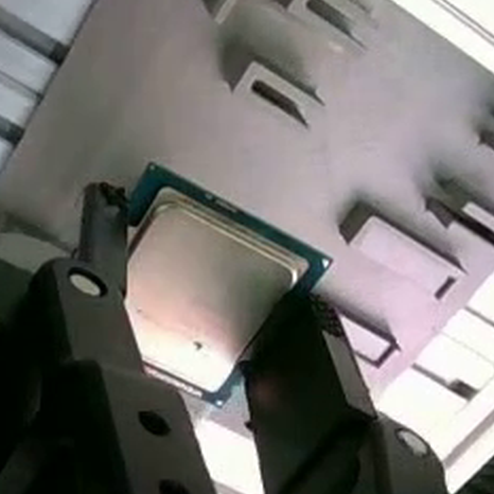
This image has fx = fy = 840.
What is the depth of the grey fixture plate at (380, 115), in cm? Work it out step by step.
True span ~ 21.4 cm
Edge pixels: (76, 41), (490, 270)
Span in the image = sqrt((490 - 76)**2 + (270 - 41)**2) = 473 px
Distance from the camera = focal length * true span / span in the image = 840 * 21.4 / 473 = 38.0 cm
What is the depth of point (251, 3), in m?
0.329
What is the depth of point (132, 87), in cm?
34.7
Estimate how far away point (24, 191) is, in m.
0.370
